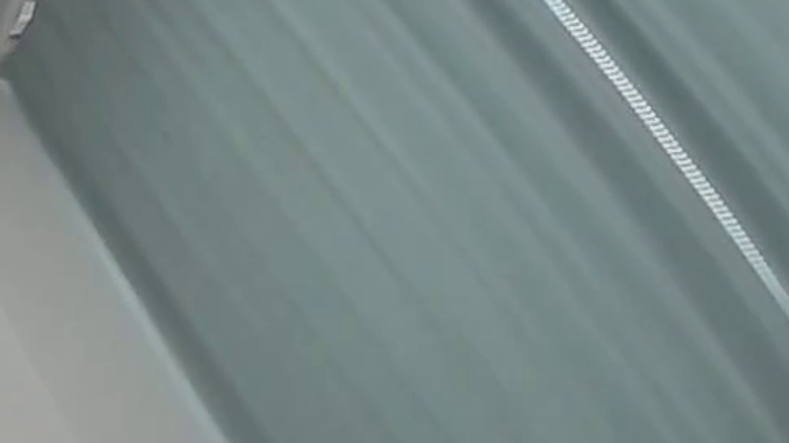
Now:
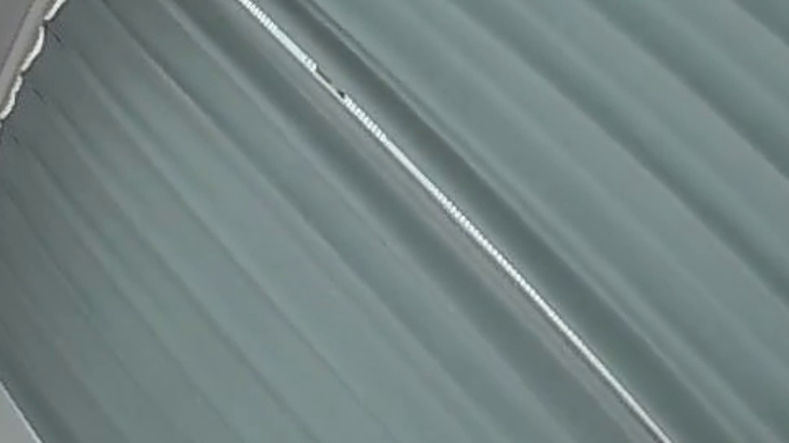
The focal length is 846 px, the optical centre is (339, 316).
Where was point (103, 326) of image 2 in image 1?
[171, 122]
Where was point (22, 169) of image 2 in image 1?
out of view
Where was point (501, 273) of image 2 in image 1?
[604, 82]
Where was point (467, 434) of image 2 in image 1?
[550, 258]
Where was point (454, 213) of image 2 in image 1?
[556, 10]
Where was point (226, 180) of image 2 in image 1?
out of view
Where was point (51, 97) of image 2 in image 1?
out of view
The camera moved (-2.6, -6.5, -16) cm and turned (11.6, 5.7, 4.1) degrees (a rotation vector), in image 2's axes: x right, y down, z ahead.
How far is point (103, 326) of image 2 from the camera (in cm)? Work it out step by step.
Match in image 1: (171, 122)
Lens distortion: small
Without the rotation = (171, 122) rotated by (-11.6, -5.7, -4.1) degrees = (79, 309)
Shift in x = 79 - 103 = -24 px
Pixels from centre = 79 - 339 = -260 px
Depth = (focal length · move right - pixels from centre · move ahead) / shift = (846 · (-2.6) - (-260) · (-16)) / (-24) = (-2199.6 - 4160) / (-24) = -6359.6 / (-24) = 265.0 cm
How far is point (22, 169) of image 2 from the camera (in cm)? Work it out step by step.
Match in image 1: out of view, so can't triangulate
Estimated depth ≈ 275.3 cm
